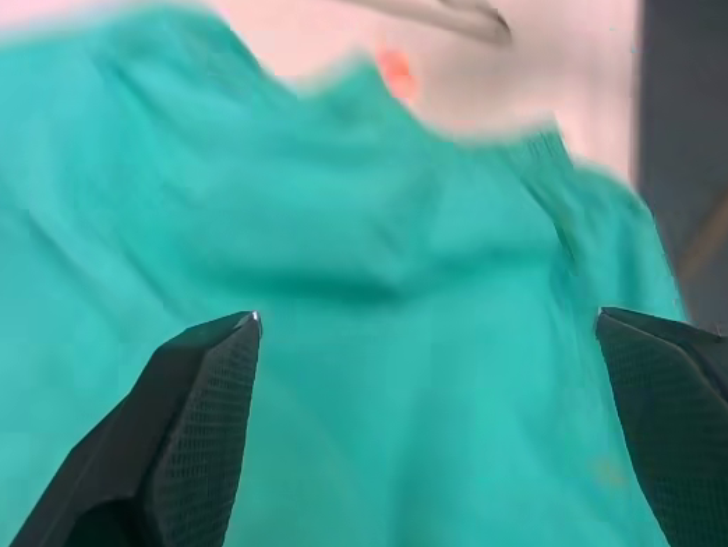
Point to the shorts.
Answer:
(359, 360)

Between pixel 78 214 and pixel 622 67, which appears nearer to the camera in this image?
pixel 78 214

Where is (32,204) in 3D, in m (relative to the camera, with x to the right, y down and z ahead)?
(-0.136, -0.028, 0.230)

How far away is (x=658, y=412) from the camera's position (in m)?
0.08

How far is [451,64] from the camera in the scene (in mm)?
373

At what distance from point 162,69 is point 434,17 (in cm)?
21.1

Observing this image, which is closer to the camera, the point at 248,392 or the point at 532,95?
the point at 248,392

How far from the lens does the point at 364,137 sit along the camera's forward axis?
29.4 cm

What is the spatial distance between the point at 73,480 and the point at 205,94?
0.874 feet

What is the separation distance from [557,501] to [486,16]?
1.201ft

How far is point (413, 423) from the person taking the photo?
0.19 m

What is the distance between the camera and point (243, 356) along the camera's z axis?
95 millimetres

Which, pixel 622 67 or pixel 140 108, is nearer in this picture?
pixel 140 108

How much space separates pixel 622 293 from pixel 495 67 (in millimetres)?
209

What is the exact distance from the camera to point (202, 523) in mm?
72

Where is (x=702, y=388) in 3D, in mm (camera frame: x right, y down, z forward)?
(44, 15, 68)

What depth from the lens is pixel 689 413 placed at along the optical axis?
7.1 centimetres

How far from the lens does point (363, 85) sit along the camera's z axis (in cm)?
32.3
